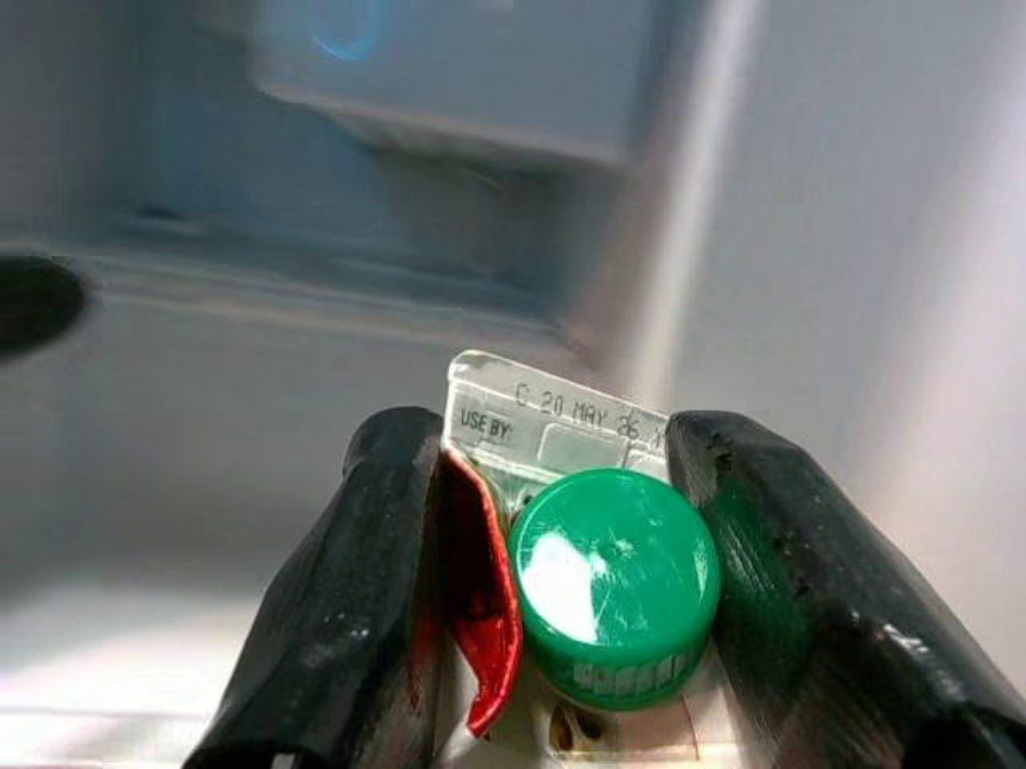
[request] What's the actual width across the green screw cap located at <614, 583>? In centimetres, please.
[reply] 2.3 cm
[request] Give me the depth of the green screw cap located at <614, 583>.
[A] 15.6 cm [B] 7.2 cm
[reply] [B] 7.2 cm
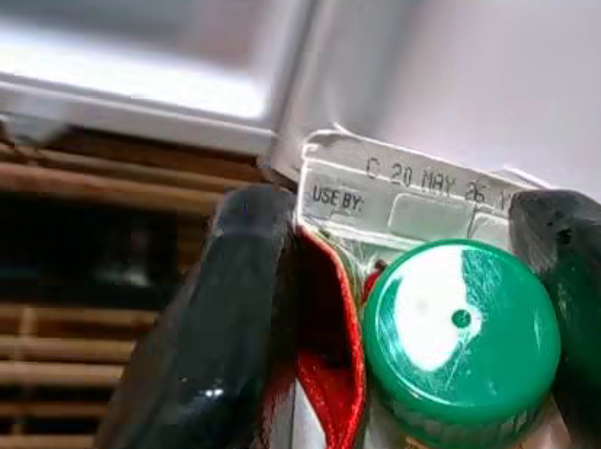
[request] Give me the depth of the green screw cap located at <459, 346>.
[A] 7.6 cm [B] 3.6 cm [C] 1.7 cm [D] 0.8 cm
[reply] [A] 7.6 cm
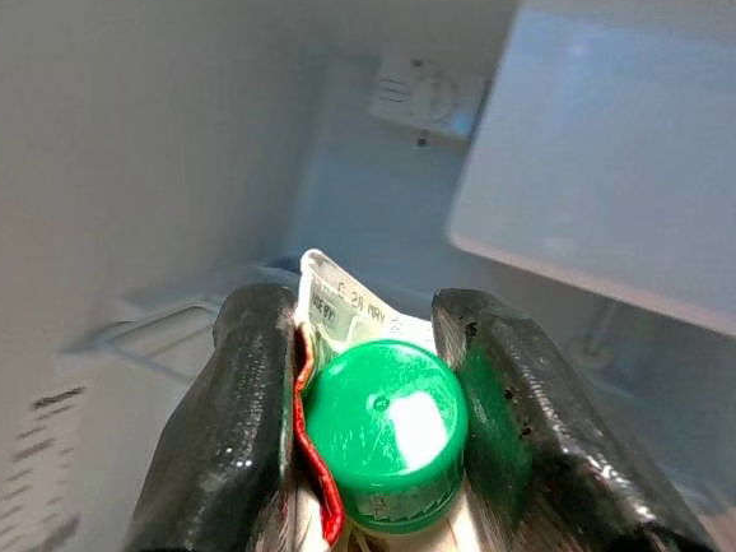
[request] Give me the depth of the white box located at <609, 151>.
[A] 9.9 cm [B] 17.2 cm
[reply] [B] 17.2 cm
